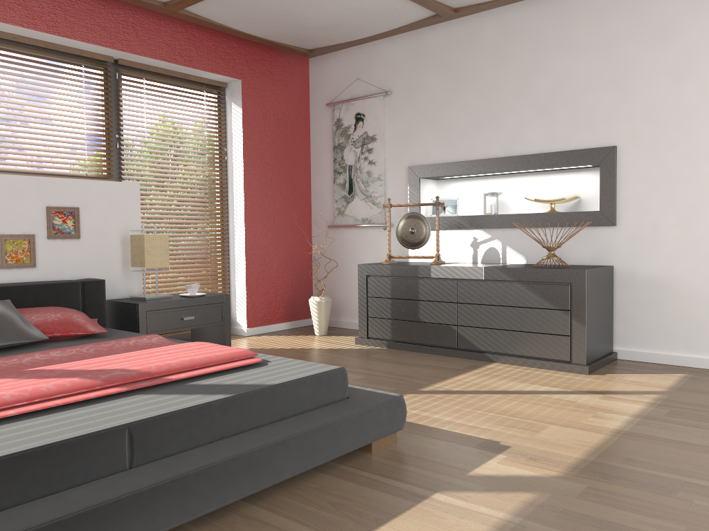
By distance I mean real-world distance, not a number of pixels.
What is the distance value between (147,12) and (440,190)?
8.42ft

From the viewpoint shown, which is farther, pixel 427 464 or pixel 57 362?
pixel 57 362

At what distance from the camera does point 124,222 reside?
4.13 metres

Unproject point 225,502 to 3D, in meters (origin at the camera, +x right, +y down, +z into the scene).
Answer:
(-0.37, 0.68, 1.75)

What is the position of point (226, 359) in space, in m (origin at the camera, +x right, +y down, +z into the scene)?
(-0.49, 0.36, 2.38)

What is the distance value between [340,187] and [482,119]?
144cm

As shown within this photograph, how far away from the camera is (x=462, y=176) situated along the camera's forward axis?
15.8 feet

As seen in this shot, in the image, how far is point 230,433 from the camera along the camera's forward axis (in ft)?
6.39

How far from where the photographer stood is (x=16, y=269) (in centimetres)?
361

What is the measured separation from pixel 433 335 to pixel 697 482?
2306mm

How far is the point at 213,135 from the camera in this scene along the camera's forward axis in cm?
509

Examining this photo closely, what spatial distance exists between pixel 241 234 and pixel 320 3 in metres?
1.95

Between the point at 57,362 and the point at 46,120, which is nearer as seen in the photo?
the point at 57,362

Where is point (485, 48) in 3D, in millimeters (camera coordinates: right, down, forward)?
(952, -1583, 4478)

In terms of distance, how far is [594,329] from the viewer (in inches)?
144

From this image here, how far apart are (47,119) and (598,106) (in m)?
3.61

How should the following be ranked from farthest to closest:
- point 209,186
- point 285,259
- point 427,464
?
point 285,259
point 209,186
point 427,464

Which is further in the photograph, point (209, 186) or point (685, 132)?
point (209, 186)

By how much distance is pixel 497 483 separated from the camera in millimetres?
2004

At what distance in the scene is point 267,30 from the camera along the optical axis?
14.9 feet

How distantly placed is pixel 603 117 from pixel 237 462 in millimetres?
3308

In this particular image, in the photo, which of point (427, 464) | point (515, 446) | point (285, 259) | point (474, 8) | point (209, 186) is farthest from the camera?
point (285, 259)

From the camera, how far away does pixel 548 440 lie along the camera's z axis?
7.95 ft
